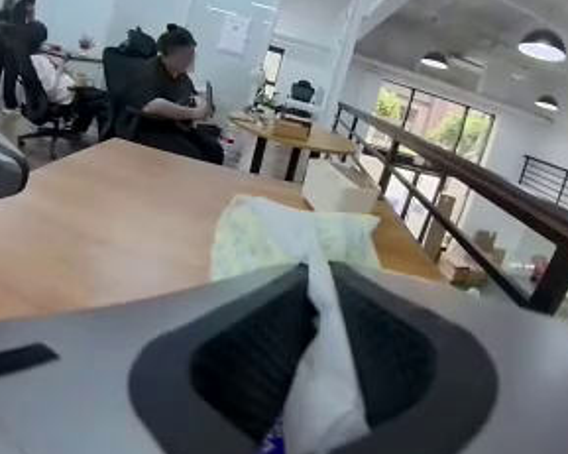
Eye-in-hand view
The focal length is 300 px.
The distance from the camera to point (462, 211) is 7543 millimetres.
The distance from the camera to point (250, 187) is 922 millimetres.
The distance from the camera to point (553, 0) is 2478 millimetres.
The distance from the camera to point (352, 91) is 5803 millimetres.
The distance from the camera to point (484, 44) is 4670 millimetres.
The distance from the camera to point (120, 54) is 1530 millimetres.
